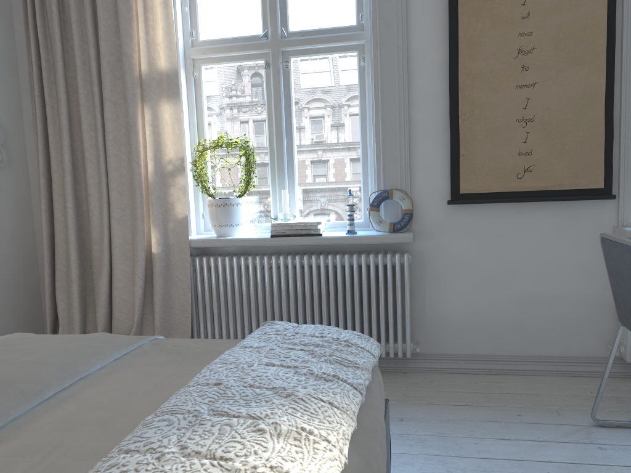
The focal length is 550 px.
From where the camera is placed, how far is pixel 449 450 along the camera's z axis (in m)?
2.06

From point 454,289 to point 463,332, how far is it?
0.23 m

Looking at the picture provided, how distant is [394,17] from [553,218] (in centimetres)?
129

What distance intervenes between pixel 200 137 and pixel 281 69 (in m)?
0.61

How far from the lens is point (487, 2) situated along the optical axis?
8.64ft

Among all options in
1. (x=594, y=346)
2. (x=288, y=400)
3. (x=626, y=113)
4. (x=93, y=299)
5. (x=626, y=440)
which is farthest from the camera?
(x=93, y=299)

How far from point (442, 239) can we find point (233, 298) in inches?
46.1

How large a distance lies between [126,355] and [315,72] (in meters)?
1.96

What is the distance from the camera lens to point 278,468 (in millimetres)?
834

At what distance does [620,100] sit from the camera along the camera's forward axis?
103 inches

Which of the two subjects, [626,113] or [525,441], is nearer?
[525,441]

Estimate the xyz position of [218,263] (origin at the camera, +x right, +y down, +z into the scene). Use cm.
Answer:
(-53, 9, 296)

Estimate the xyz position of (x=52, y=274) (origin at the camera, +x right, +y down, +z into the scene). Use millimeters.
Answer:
(-1442, 153, 2991)

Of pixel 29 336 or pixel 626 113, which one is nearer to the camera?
pixel 29 336

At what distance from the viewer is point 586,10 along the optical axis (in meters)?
2.56

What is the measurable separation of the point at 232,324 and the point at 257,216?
2.10 ft

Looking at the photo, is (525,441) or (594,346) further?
(594,346)

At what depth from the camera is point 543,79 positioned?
2631 mm

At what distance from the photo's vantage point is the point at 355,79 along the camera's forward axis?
2962 millimetres

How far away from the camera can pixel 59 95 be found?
9.39 ft

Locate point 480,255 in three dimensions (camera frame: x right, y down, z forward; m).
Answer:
(0.86, 0.05, 2.83)

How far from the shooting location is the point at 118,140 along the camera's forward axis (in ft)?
9.42

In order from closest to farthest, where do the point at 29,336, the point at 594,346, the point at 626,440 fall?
the point at 29,336, the point at 626,440, the point at 594,346
